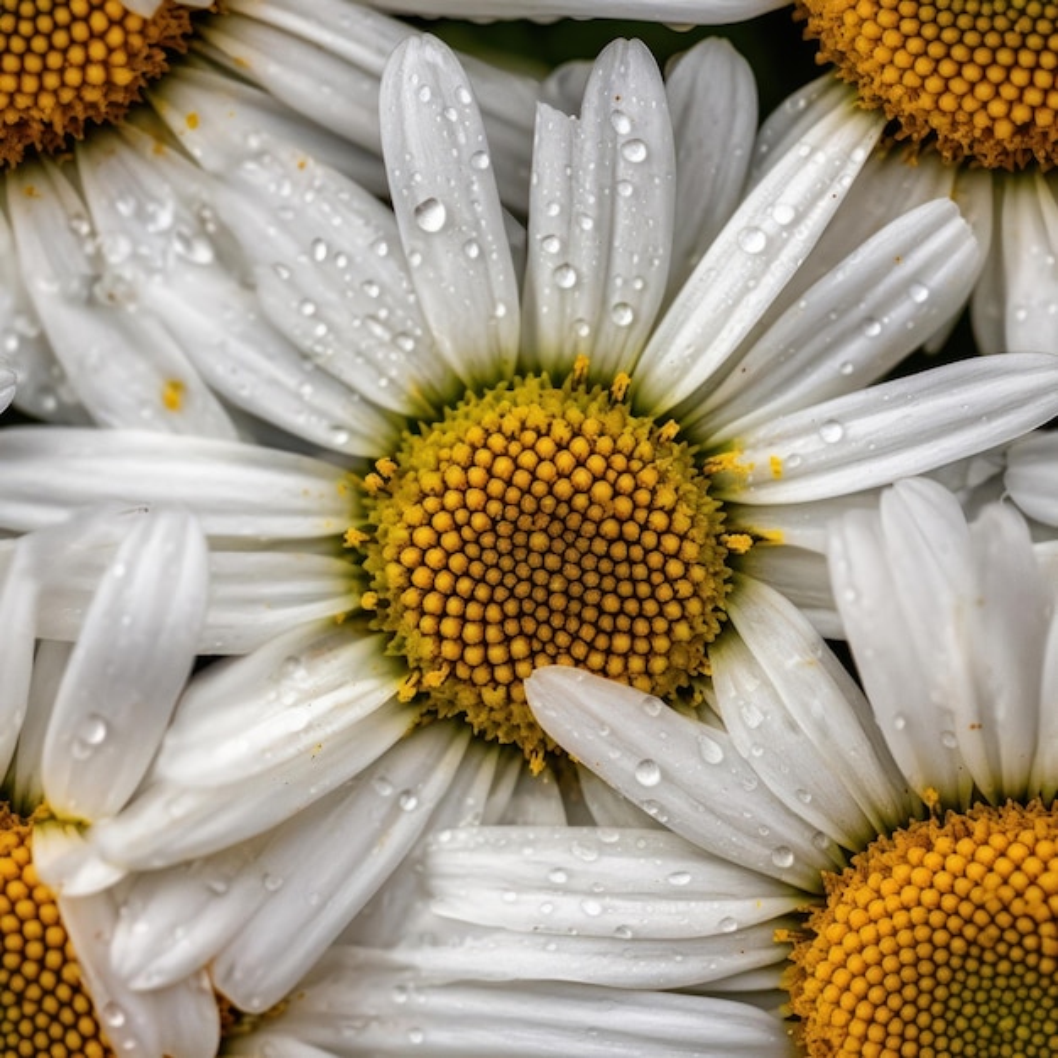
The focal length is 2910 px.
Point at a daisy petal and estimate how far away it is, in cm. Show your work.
Pixel: (448, 210)
Endpoints: (414, 38), (485, 376)
Apparent size = √((485 − 414)² + (376 − 38)²) = 345 px
Physical size ≈ 1.4 cm
Distance from the camera = focal length × physical size / apparent size = 2910 × 1.4 / 345 = 11.8 cm
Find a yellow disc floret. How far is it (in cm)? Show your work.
Pixel: (541, 553)
Endpoints: (372, 580), (720, 523)
Apparent size = √((720 − 372)² + (580 − 523)²) = 353 px
Physical size ≈ 1.5 cm
Distance from the camera = focal length × physical size / apparent size = 2910 × 1.5 / 353 = 12.4 cm
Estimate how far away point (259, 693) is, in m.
0.121
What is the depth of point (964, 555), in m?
0.118
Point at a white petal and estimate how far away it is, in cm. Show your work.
Pixel: (597, 884)
Endpoints: (425, 871), (803, 901)
Apparent size = √((803 − 425)² + (901 − 871)²) = 379 px
Physical size ≈ 1.6 cm
Distance from the camera = focal length × physical size / apparent size = 2910 × 1.6 / 379 = 12.3 cm
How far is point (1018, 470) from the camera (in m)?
0.124
